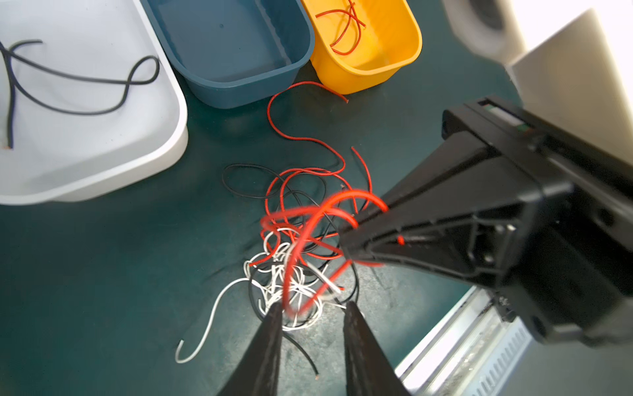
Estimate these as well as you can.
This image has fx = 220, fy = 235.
Input: To point the jaws dead-on at the yellow tray at 390,46, how much should they move horizontally and vertically in the gripper's frame (mm)? Roughly is fine. Format: JSON Use signs: + is right and down.
Output: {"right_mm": 133, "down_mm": -122}
Input: Relative to my fingertips, how far to the side is the blue tray at 238,46 (mm)? Roughly is fine. Format: JSON Positive means right.
Output: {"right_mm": -97}
Input: Looking at this frame, should the TCP go left to align with the white tray at 75,157? Format: JSON
Output: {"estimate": true}
Input: Along the tool's pointing axis, how far past the tip is the blue tray at 238,46 (mm)? Roughly is fine. Format: JSON
Output: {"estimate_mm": 295}
Input: Up-down offset from the TCP line to the white tray at 75,157, per the wrist camera (mm)? Roughly is fine. Format: JSON Positive means down.
Output: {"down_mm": -13}
